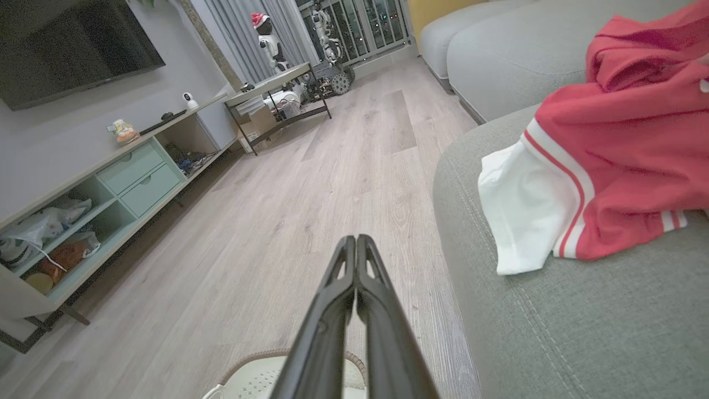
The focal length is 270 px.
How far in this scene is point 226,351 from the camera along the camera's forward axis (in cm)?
76.2

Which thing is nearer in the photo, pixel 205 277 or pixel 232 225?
pixel 205 277

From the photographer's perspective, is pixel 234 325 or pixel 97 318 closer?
pixel 234 325

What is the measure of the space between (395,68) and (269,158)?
1.97m

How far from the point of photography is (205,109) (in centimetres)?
214.3

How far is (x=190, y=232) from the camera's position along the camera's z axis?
61.23 inches

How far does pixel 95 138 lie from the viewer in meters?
1.69

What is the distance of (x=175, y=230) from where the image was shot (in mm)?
1677

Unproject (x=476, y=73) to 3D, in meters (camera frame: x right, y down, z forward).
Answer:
(0.456, -0.469, 1.031)

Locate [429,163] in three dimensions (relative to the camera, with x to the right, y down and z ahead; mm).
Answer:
(315, -149, 1175)

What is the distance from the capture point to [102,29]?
5.905 feet

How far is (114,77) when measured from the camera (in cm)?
180.5

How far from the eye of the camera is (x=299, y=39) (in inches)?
137.25

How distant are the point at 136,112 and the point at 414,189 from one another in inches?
83.50

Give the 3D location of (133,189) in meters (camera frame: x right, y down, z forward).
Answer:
(-1.201, -0.052, 1.498)

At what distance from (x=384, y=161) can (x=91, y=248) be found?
150.9cm

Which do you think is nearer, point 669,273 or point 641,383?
point 641,383

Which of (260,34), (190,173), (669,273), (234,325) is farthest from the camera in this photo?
(260,34)

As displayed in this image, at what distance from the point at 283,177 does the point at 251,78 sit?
7.887 ft

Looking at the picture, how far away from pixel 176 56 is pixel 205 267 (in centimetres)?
225.7

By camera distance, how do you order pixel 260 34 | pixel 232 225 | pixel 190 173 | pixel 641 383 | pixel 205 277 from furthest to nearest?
pixel 260 34
pixel 190 173
pixel 232 225
pixel 205 277
pixel 641 383

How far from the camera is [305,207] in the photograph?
49.90 inches

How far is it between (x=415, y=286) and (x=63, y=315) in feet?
5.80
